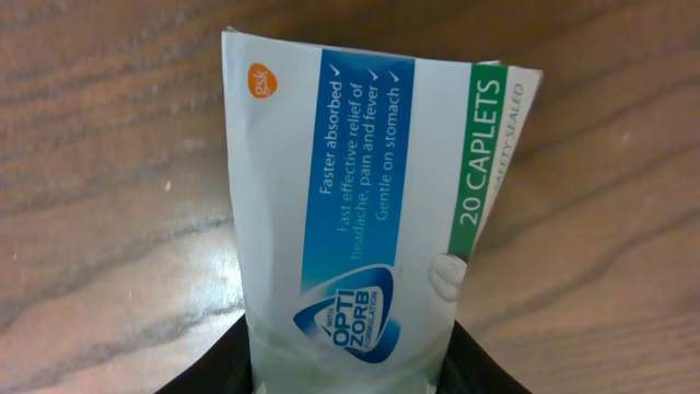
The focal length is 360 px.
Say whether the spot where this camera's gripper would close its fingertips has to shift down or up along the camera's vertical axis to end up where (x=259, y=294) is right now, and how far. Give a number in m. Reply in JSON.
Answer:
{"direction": "up", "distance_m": 0.019}

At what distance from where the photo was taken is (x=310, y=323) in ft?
0.191

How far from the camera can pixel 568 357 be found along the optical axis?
0.348ft

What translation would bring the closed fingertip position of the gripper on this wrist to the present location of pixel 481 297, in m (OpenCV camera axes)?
(0.038, -0.006, 0.005)

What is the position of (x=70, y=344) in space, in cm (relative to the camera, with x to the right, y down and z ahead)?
(-7.9, 4.3, 10.1)

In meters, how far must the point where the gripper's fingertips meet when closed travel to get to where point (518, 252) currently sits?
0.051

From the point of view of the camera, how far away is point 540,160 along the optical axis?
88 millimetres

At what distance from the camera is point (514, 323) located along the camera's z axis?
102 mm

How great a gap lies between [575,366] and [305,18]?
12.4cm

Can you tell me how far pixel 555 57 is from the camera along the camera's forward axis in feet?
0.266

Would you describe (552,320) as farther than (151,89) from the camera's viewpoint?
Yes

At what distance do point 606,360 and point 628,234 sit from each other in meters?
0.042

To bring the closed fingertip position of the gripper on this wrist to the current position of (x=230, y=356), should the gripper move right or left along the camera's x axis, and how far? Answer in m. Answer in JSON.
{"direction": "left", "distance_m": 0.021}

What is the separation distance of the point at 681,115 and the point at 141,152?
0.132 metres

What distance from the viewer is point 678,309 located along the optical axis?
4.02 inches

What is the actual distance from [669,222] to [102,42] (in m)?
0.147

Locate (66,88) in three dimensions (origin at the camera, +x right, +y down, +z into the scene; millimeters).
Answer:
(-64, -25, 81)

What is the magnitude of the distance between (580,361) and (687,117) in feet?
0.242

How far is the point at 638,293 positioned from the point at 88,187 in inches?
5.95

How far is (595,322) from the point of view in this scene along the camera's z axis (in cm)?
10.3

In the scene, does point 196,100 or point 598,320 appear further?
point 598,320

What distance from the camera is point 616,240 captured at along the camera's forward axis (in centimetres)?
9.5

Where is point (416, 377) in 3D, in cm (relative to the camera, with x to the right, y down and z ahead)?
(1.2, 3.2, 6.2)

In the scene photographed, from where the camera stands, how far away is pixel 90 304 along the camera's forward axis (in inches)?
3.83
